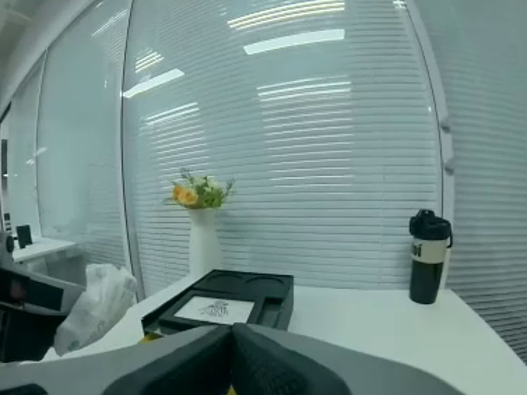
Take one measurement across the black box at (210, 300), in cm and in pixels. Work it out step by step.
Real size ~ 22.4 cm
Opposite edges: (166, 302), (292, 299)
Size in pixels = sqrt((292 - 166)**2 + (302 - 299)**2) = 126 px
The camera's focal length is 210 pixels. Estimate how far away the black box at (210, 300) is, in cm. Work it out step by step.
Depth = focal length * real size / size in pixels = 210 * 22.4 / 126 = 37.3 cm
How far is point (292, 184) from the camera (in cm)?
57.2
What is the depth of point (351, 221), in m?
0.523
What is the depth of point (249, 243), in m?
0.644
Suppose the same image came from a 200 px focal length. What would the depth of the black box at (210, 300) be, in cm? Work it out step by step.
Depth = focal length * real size / size in pixels = 200 * 22.4 / 126 = 35.6 cm
